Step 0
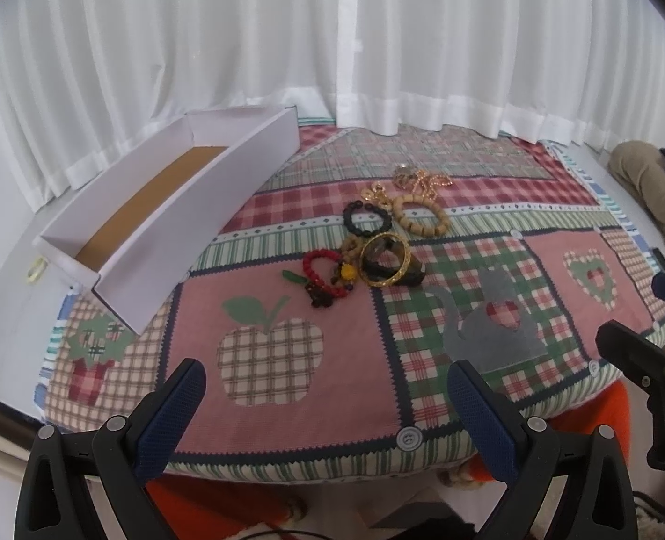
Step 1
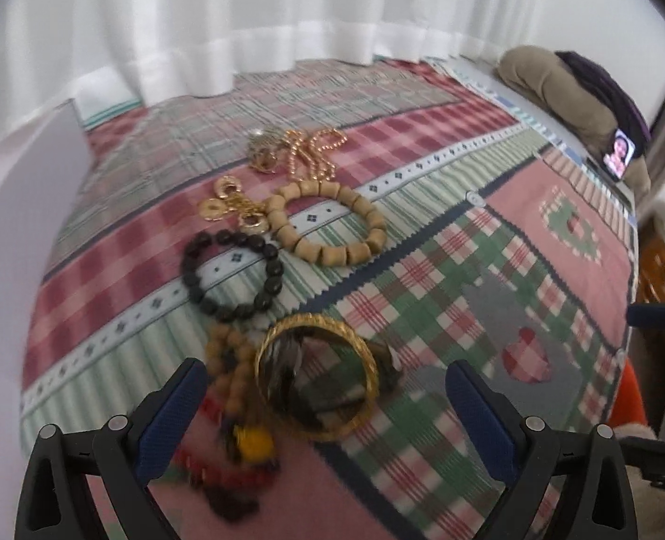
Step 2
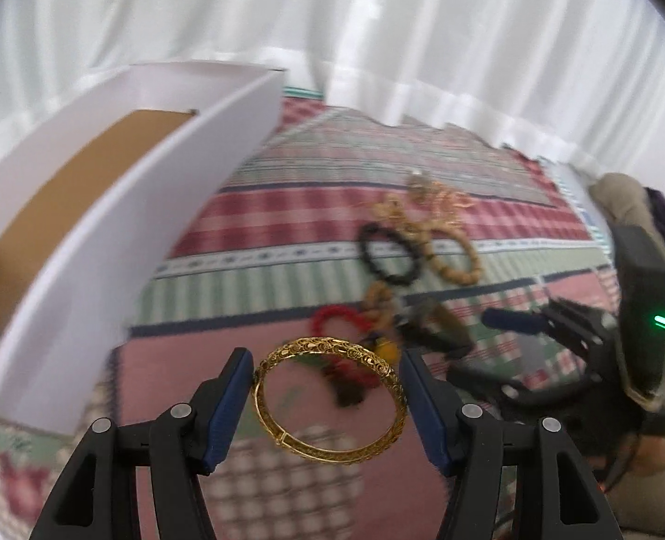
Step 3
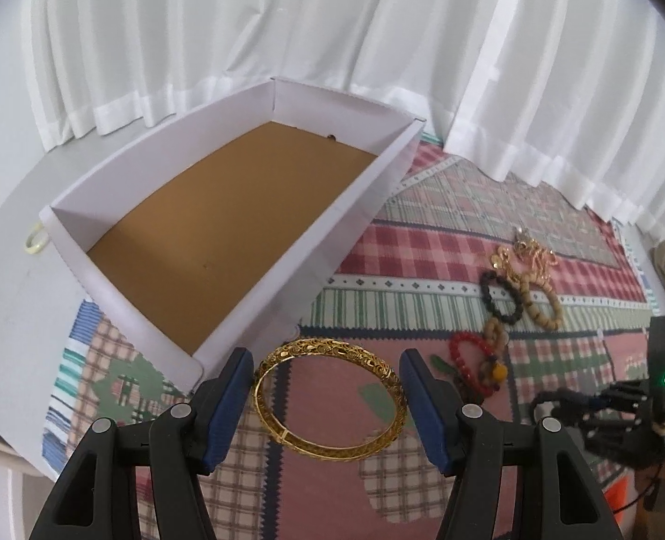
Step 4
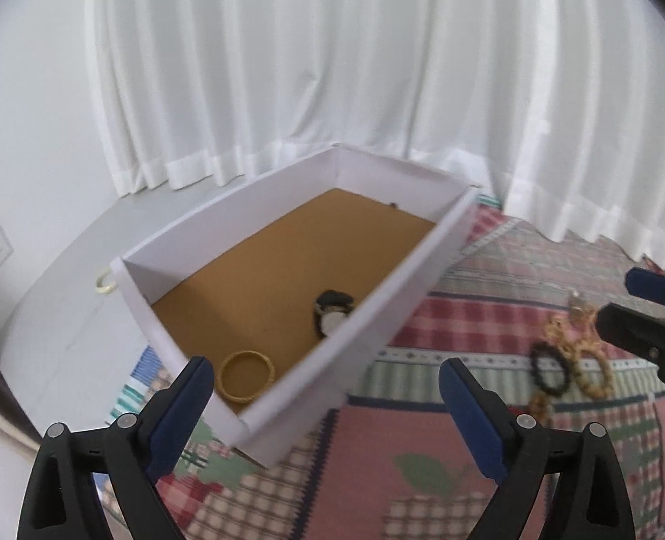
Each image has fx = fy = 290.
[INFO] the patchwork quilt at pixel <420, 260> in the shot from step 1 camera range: 0.213 m.
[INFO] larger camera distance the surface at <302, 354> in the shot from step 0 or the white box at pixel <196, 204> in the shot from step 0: The white box at pixel <196, 204> in the shot from step 0.
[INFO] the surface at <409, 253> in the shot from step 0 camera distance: 0.313 m.
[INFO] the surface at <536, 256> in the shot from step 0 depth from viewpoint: 0.349 m.
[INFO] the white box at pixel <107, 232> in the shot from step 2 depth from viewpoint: 0.149 m.
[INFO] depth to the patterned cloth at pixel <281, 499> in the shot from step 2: 0.150 m.
